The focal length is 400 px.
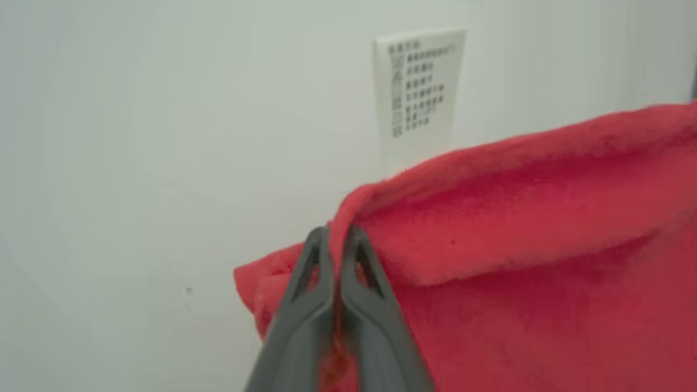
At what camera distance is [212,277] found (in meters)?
0.360

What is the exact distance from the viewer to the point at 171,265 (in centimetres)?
33.7

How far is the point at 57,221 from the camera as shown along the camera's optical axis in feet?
0.926

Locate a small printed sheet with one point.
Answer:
(418, 87)

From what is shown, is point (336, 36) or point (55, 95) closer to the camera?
point (55, 95)

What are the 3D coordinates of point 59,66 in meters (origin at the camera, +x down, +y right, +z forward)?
(-0.094, -0.208, 0.274)

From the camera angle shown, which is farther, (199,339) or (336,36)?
(336,36)

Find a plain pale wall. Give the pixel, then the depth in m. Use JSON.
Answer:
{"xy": [51, 99], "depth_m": 0.267}

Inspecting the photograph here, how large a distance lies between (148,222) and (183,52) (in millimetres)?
145

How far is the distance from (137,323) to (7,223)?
12.5 centimetres

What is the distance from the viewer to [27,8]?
0.283 meters

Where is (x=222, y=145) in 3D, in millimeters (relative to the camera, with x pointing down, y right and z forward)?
(-44, -110, 345)

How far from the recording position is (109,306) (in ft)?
1.021

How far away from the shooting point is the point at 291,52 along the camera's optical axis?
1.322 feet

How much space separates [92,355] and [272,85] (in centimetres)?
28.9

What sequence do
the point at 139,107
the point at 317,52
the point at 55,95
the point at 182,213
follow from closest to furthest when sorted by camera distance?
the point at 55,95, the point at 139,107, the point at 182,213, the point at 317,52

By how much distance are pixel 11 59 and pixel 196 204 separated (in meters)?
0.166

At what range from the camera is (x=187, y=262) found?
34.4cm

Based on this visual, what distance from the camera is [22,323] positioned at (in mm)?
277
